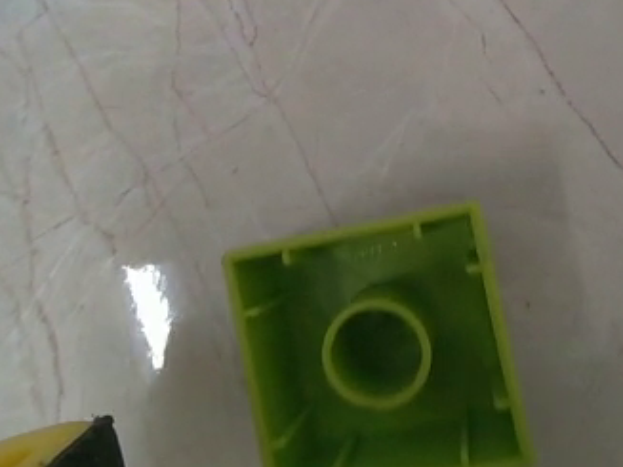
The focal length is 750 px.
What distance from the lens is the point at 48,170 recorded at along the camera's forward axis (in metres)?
0.12

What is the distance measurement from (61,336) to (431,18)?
7.5 centimetres

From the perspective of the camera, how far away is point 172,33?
0.382ft

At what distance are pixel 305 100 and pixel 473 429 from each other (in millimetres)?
53

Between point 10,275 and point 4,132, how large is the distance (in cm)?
2.3

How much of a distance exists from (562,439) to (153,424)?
0.06m

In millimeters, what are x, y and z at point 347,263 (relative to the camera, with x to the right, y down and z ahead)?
(5, 4, 103)

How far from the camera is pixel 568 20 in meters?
0.10

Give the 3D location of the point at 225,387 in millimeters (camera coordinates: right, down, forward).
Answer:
(-13, 23, 118)

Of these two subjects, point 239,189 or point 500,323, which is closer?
point 500,323

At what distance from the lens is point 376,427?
0.344 ft

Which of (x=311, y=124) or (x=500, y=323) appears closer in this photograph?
(x=500, y=323)

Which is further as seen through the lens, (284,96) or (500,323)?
(284,96)

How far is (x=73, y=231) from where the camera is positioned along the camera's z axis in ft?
0.40

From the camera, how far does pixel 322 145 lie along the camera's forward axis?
113mm

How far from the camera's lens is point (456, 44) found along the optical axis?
108 millimetres

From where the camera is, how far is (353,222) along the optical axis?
11.2 cm

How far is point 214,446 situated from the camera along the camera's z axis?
11.9 cm

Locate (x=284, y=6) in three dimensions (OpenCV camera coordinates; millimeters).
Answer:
(-4, -34, 112)

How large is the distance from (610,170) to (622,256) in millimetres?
13
